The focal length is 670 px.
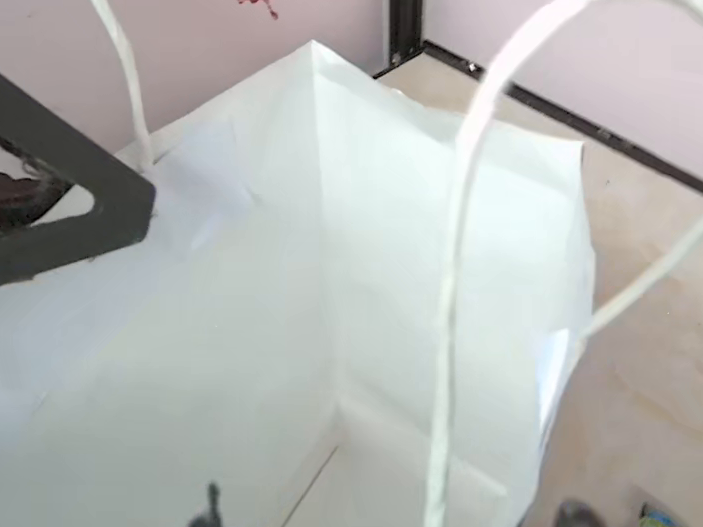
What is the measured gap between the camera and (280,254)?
28.8cm

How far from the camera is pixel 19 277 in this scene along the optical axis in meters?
0.165

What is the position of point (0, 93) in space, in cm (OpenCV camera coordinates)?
(-7.6, -3.6, 14.8)

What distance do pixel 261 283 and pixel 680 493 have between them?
292mm

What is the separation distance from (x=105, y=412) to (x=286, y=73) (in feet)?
0.417

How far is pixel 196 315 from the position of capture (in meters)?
0.268

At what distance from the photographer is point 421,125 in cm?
23.7

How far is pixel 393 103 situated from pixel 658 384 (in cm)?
32.2

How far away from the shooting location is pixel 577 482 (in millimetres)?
423

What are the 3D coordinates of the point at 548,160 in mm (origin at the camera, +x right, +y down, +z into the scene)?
(64, -32, 212)

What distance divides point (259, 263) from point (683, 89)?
48.5 cm

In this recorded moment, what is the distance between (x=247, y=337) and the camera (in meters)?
0.298

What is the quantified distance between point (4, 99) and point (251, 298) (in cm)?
15.1

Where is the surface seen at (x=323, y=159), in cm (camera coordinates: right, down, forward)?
(-1.1, -4.1, 27.2)

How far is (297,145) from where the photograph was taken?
26.1cm

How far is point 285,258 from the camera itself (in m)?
0.292

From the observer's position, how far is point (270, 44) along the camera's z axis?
2.238 ft
